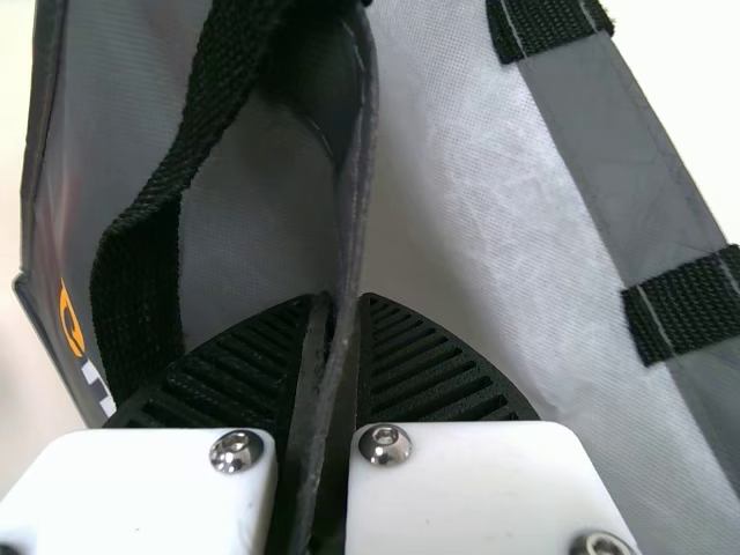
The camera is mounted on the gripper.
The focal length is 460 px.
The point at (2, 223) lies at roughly 38.8 cm from the camera.
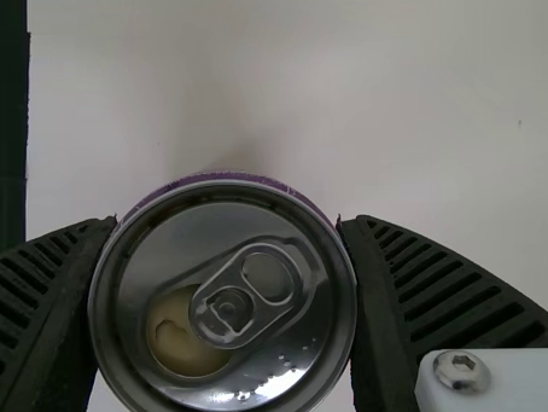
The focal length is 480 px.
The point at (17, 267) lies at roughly 9.3 cm from the camera.
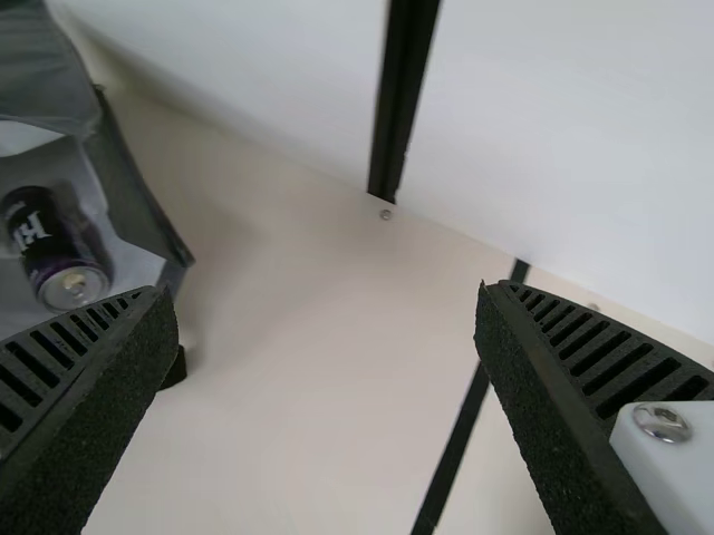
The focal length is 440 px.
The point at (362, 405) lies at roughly 42.9 cm from the camera.
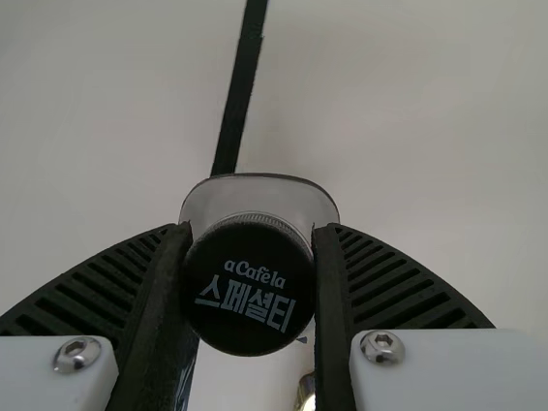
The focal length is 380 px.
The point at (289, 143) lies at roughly 30.8 cm from the camera.
